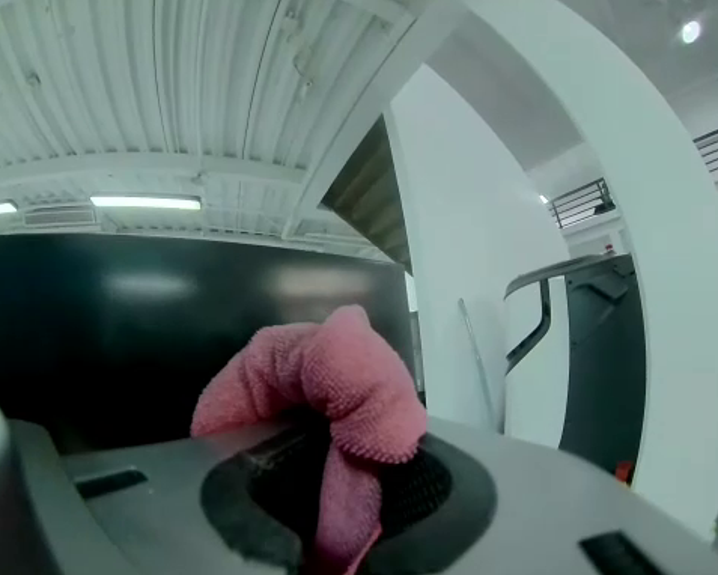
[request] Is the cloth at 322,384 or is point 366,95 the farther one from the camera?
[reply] point 366,95
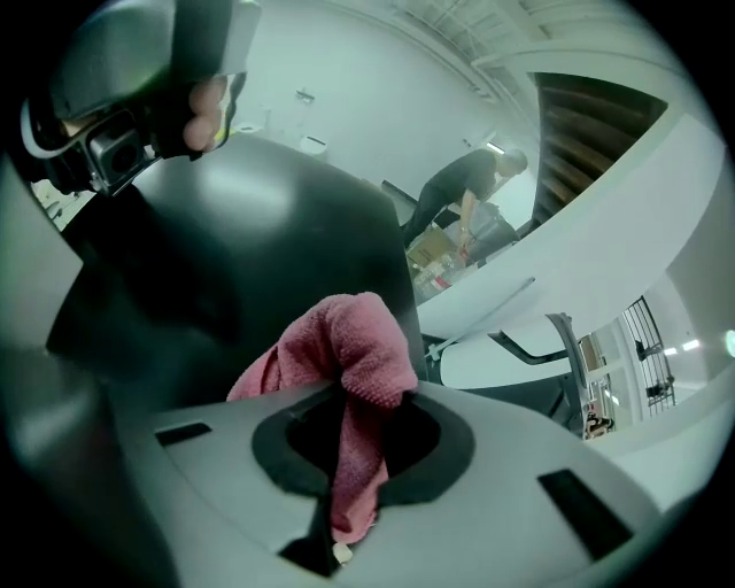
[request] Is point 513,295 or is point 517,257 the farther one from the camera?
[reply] point 513,295
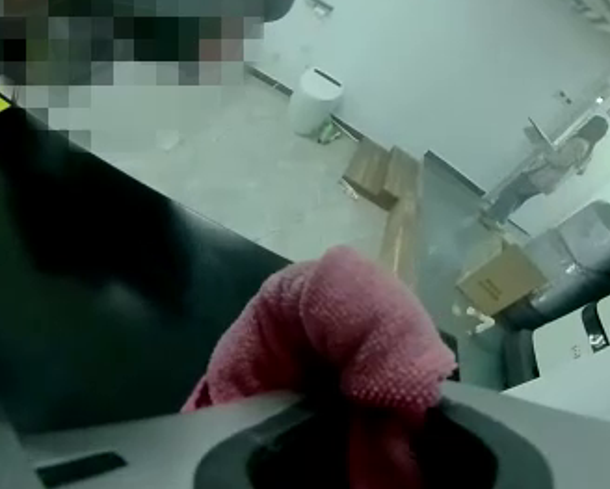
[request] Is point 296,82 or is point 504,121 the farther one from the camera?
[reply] point 296,82
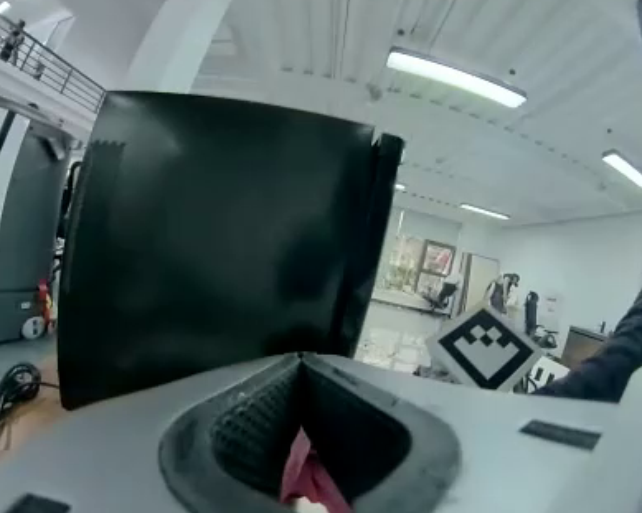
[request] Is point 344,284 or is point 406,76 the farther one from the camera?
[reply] point 406,76
